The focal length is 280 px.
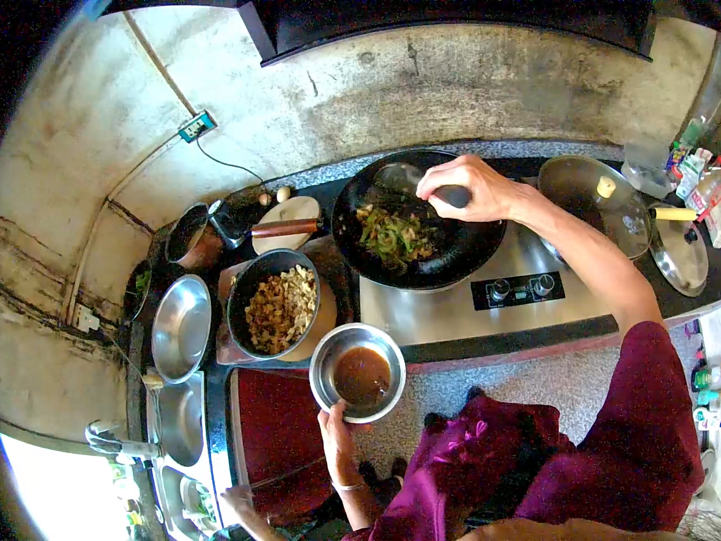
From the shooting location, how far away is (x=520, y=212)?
0.859ft

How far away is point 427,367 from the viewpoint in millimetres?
1275

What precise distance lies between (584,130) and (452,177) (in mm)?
718

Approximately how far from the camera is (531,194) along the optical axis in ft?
0.86

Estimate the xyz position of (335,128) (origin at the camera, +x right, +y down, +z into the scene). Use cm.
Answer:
(-8.1, -39.3, 69.3)

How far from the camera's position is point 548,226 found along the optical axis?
0.812 feet

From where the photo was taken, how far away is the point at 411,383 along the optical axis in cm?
125.8

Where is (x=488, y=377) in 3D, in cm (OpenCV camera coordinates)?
(62.1, 52.8, 118.3)

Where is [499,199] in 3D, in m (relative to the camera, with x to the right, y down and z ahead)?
(0.145, -0.078, 0.260)

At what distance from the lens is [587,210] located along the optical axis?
44.0 cm

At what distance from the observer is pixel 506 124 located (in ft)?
2.06

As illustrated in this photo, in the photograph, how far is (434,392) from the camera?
121.3cm

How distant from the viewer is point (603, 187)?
375 mm
